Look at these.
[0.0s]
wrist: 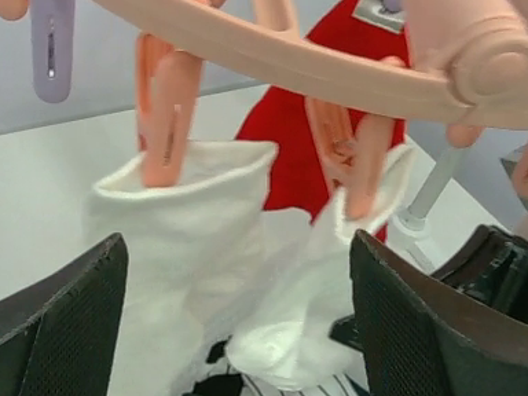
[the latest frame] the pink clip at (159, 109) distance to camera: 7.3 in
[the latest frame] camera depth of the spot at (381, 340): 4.6 in
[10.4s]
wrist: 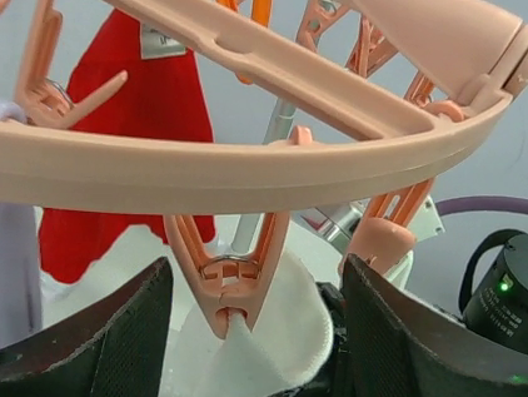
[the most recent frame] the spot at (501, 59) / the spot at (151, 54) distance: 8.5 in
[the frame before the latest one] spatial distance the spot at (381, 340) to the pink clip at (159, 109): 4.4 in
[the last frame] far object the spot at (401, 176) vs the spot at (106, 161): the spot at (401, 176)
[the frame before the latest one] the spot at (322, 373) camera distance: 14.5 in
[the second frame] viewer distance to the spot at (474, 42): 6.1 in
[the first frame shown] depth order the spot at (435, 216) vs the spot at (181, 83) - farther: the spot at (435, 216)
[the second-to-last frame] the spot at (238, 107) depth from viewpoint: 33.8 in
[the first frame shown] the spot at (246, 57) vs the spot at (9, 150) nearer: the spot at (246, 57)
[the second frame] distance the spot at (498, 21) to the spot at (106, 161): 5.1 in
